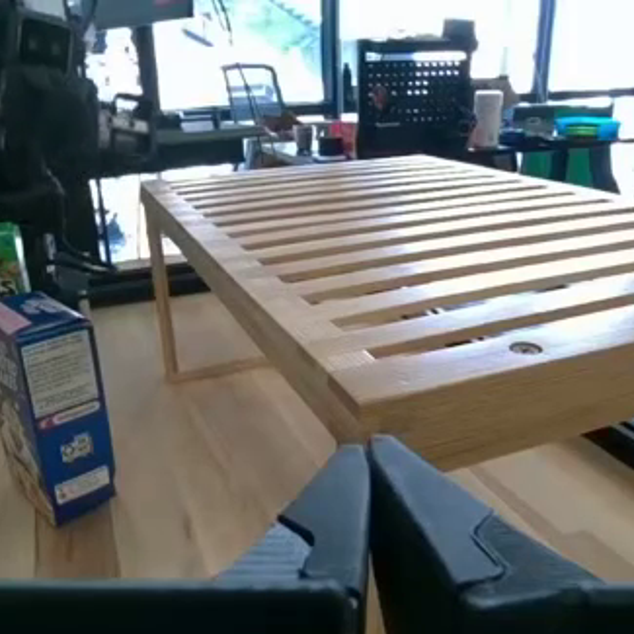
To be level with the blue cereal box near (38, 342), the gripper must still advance 21.9 cm.
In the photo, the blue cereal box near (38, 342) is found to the left of the gripper.
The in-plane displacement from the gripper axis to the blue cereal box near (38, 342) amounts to 15.5 cm left and 5.8 cm down.
